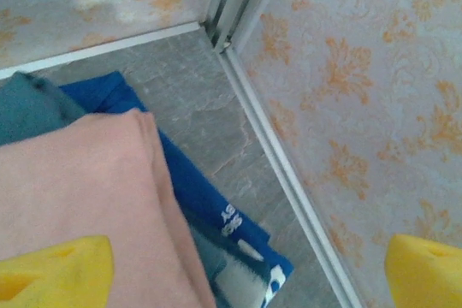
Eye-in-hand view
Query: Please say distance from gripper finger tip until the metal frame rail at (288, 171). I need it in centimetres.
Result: 27.3 cm, roughly.
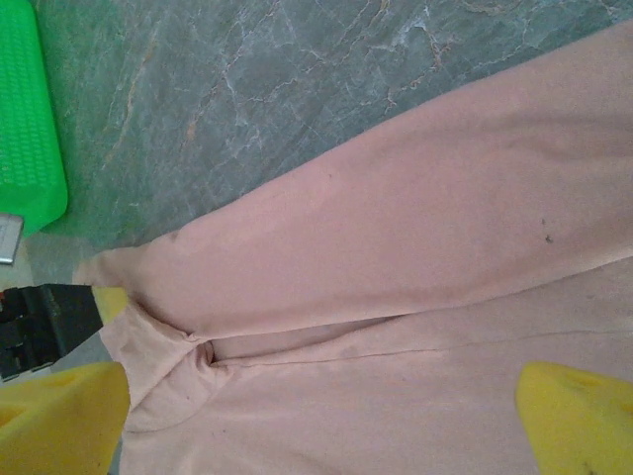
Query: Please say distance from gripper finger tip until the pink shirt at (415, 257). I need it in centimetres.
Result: 13.4 cm, roughly.
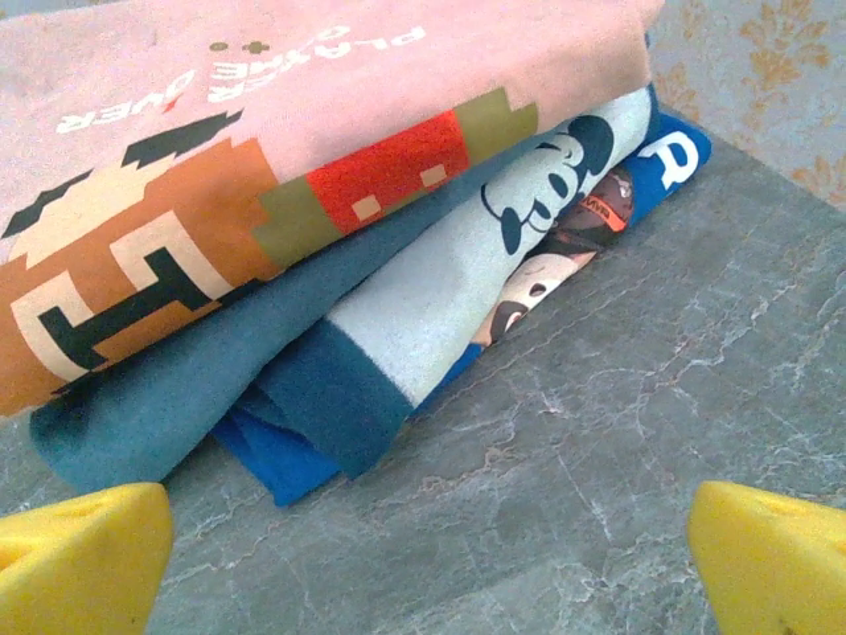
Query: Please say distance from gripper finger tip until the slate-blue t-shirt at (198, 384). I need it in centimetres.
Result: 9.7 cm, roughly.
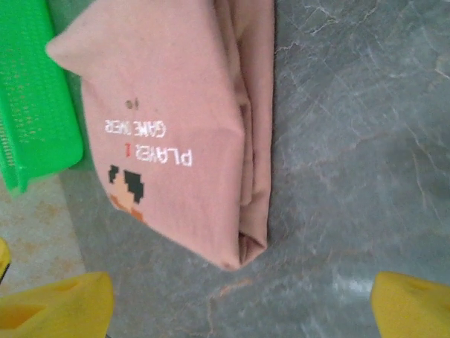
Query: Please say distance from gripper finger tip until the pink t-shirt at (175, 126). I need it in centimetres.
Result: 14.6 cm, roughly.
